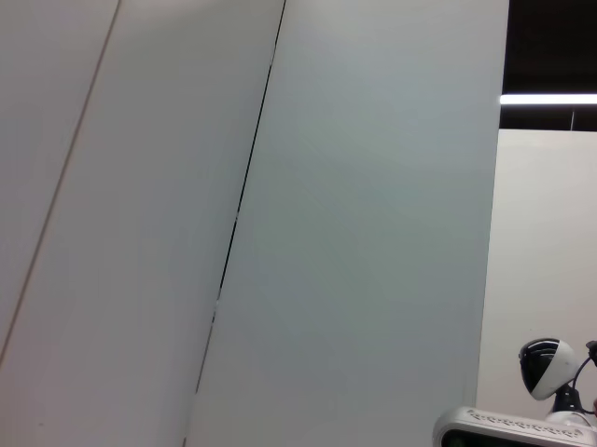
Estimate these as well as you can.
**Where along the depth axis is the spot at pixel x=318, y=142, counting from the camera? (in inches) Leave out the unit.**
37.4

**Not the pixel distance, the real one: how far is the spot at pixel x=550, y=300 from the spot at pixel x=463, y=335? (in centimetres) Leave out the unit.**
193.5

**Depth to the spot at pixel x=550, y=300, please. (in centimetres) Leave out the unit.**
249.3

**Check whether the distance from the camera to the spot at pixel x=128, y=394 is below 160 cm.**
Yes.

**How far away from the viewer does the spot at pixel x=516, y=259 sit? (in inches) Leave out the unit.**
101.7

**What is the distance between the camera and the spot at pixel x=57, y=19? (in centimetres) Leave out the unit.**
53.2

